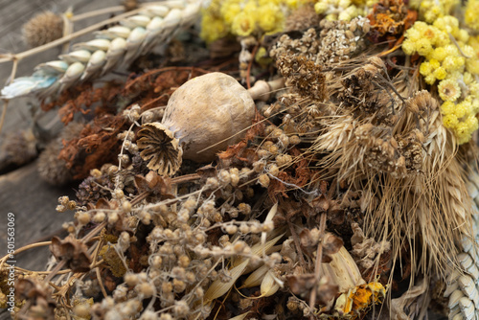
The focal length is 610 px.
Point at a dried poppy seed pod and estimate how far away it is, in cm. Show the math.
Position in the image: (197, 123)
Edge pixels: (145, 160), (245, 89)
Size in the image = √((245 - 145)² + (160 - 89)²) = 123 px
True size ≈ 4.6 cm
Depth = focal length × true size / size in the image = 610 × 4.6 / 123 = 22.8 cm
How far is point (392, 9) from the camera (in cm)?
25.3
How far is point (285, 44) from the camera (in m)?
0.257
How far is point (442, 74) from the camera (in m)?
0.242
